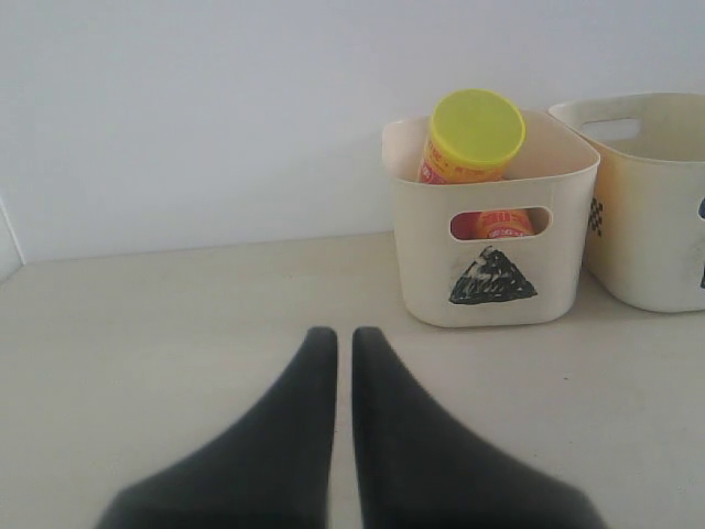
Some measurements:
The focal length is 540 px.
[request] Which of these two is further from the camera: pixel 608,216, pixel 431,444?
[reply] pixel 608,216
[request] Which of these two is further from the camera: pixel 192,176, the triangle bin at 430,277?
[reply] pixel 192,176
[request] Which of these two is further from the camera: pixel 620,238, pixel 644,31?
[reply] pixel 644,31
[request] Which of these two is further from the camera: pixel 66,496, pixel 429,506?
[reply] pixel 66,496
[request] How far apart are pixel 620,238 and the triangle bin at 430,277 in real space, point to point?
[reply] approx. 0.165 metres
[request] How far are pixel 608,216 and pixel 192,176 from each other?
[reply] approx. 0.455 metres
